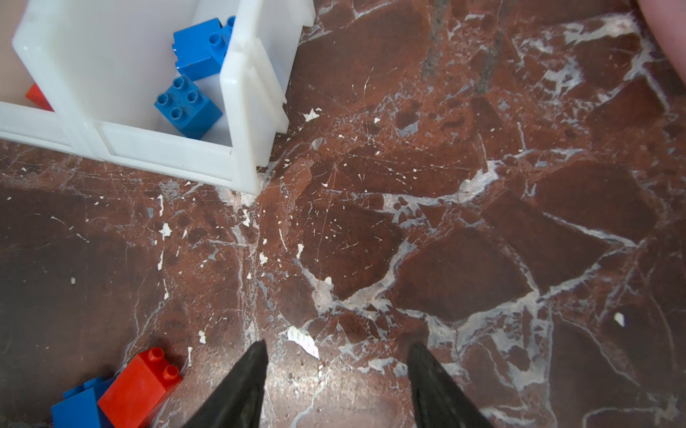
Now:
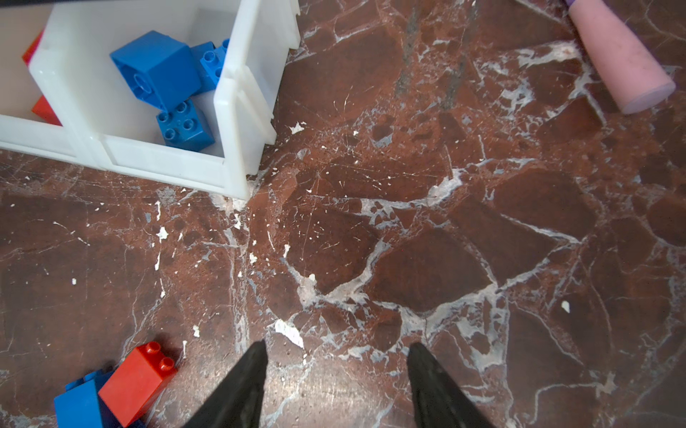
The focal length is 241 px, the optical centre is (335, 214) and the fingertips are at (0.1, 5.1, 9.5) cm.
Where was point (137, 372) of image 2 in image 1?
[139, 380]
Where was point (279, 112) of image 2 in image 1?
[291, 98]
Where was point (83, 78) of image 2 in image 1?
[75, 57]
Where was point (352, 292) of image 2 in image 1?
[372, 298]
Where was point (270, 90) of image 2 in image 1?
[282, 72]
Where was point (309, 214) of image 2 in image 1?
[325, 211]
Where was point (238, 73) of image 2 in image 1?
[248, 46]
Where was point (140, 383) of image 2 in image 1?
[143, 393]
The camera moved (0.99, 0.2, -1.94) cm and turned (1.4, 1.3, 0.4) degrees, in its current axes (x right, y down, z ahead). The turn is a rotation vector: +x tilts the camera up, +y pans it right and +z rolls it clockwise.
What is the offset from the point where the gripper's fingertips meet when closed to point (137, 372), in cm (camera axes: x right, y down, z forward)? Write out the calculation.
Same point in image 1: (139, 380)
Lens distortion: small
With the camera's turn undone = (139, 380) rotated by (-1.4, -1.3, -0.4) degrees = (127, 394)
Parallax in y = 394 − 372 = 22 px
Pixels from centre = 394 − 214 = 180 px
Depth = (focal length × move down − pixels from centre × move ahead) ÷ parallax = (241 × 0.2 − 180 × (-1.94)) ÷ 22 = (48.2 − (-349.2)) ÷ 22 = 397.4 ÷ 22 = 18.1 cm
Right of the camera ≈ -14.9 cm
Down from the camera ≈ 11.1 cm
Offset = (right, down, depth) − fingertips = (-14.9, 11.1, 18.1) − (0.1, 5.1, 9.5) = (-15.0, 6.0, 8.6) cm
Between the fingers? no
